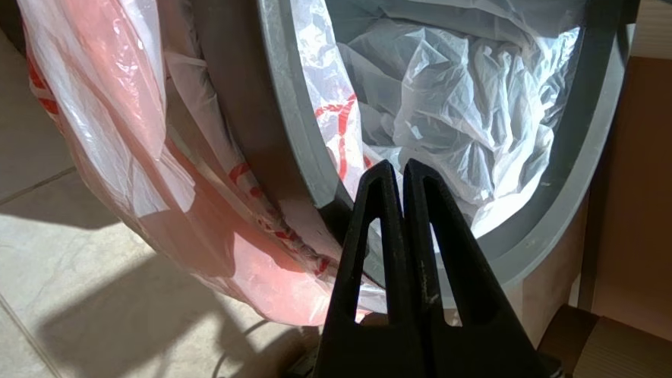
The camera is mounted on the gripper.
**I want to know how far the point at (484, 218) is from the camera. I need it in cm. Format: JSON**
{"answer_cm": 21.7}

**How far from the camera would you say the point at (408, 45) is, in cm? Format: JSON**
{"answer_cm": 25.4}

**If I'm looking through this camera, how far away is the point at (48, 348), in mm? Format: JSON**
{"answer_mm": 361}

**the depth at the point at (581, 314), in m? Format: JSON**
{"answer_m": 1.263}

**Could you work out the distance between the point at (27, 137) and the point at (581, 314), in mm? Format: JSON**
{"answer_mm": 1314}

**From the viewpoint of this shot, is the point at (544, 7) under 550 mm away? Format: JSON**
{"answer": true}

